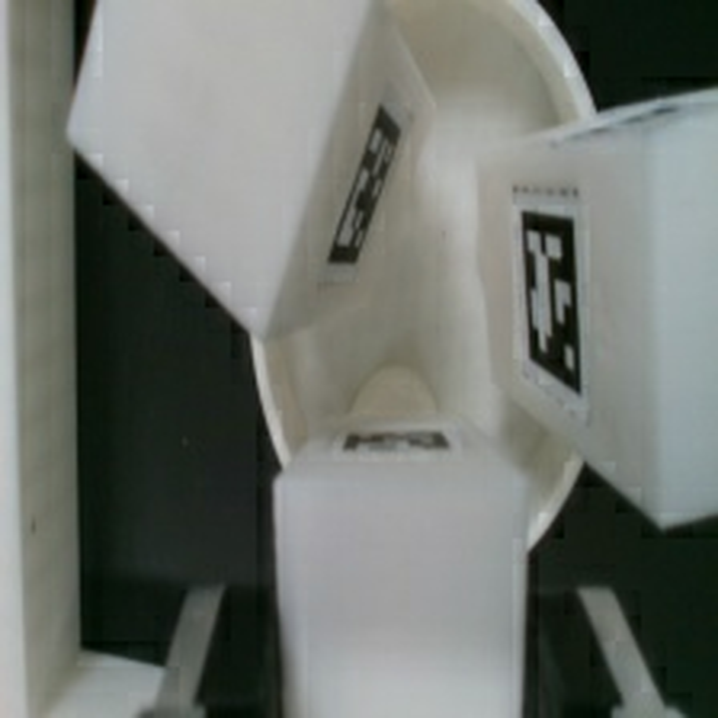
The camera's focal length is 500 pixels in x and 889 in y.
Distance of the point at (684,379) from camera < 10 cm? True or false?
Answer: true
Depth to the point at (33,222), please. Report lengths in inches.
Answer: about 6.1 in
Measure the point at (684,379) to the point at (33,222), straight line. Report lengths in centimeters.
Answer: about 16.9 cm
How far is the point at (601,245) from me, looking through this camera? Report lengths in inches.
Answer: about 3.4 in
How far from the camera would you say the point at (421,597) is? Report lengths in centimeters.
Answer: about 7.1 cm
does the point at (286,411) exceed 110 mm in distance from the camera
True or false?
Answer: true
